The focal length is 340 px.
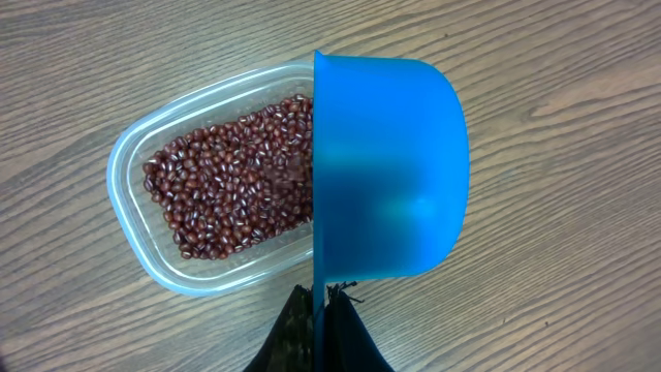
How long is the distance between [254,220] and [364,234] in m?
0.162

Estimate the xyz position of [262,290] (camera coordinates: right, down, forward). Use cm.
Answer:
(-5.3, 8.7, 27.3)

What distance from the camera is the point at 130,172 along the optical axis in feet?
0.651

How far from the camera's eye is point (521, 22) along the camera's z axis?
299 millimetres

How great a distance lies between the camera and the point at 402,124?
0.094 meters

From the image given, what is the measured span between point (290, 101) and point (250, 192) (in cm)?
7.0

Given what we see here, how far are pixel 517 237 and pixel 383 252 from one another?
261 mm

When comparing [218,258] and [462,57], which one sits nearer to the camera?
[218,258]

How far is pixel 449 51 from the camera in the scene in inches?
11.43

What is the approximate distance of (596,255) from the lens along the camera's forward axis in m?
0.314

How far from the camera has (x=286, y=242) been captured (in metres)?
0.242

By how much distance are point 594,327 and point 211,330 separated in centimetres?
35.0

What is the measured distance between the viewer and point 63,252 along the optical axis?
25.3 cm

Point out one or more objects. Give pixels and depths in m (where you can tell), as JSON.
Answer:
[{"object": "blue scoop", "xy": [387, 166], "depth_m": 0.091}, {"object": "clear tub", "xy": [129, 221]}]

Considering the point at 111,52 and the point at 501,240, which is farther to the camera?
the point at 501,240

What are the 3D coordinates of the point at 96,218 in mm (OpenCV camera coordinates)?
(-178, 26, 255)

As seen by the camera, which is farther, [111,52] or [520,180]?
[520,180]

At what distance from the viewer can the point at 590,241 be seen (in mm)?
312
